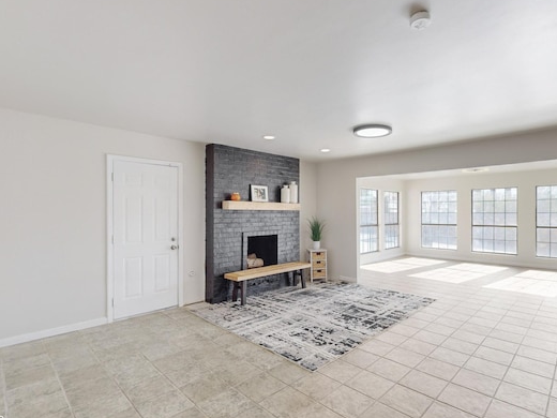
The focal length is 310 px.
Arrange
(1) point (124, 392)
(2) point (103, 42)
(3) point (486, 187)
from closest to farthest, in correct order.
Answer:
(2) point (103, 42) < (1) point (124, 392) < (3) point (486, 187)

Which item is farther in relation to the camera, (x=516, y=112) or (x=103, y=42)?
(x=516, y=112)

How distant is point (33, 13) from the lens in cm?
169

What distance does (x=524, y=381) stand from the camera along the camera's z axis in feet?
8.54

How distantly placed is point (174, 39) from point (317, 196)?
17.0 ft

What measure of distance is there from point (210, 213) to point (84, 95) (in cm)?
242

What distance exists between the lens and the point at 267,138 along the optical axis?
456 centimetres

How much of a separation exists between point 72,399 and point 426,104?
4031mm

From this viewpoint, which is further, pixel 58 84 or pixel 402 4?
pixel 58 84

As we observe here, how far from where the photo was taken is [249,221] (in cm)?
536

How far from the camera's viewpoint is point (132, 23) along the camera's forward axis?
1.79m

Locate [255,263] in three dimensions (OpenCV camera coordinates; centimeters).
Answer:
(-42, 97, 556)

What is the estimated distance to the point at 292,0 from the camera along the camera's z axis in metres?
1.61

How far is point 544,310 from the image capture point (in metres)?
4.41

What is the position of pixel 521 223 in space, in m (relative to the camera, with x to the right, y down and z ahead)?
(5.92, 0.36, 7.74)

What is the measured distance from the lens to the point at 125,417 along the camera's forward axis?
83.0 inches

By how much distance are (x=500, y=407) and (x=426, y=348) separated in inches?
37.4

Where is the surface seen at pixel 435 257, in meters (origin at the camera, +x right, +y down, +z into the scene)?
(4.55, 1.42, 9.14)

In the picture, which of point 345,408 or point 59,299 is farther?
point 59,299

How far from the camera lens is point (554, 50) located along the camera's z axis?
2138 mm

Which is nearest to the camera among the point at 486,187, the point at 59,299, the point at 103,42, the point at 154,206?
the point at 103,42

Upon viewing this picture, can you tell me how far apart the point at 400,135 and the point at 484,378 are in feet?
9.87

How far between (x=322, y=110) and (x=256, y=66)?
1209mm
